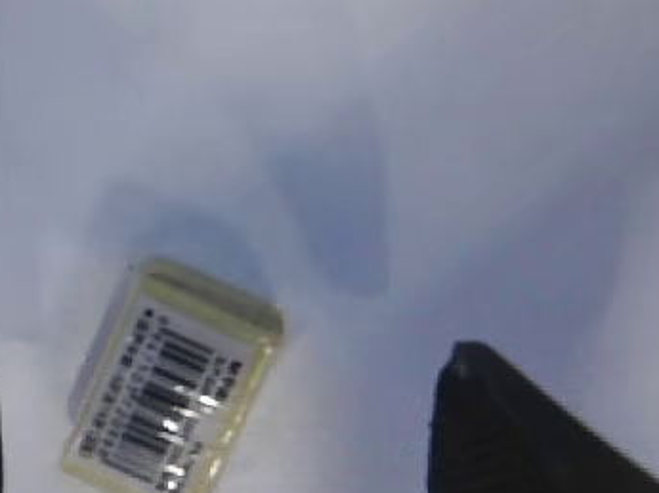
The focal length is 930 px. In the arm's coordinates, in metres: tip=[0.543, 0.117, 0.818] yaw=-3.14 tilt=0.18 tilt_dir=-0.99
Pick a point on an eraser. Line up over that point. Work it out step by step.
Eraser: at (170, 388)
Where the gripper would land: (214, 349)
Error right in the picture ~ -0.006 m
Error up in the picture ~ -0.006 m
Picture right, in the arm's axes = (cos(yaw), sin(yaw)) = (cos(-3.14), sin(-3.14)) = (-1.000, -0.002)
Picture up, in the arm's axes = (-sin(yaw), cos(yaw)) = (0.002, -1.000)
Move = error right * picture right + error up * picture up = -0.006 * (-1.000, -0.002) + (-0.006) * (0.002, -1.000) = (0.006, 0.006) m
Goal = tip + move = (0.543, 0.117) + (0.006, 0.006) = (0.549, 0.123) m
Length of the move = sqrt(0.006**2 + 0.006**2) = 0.008 m
Lined up to begin with (within 0.02 m)? 0.008 < 0.02, so yes
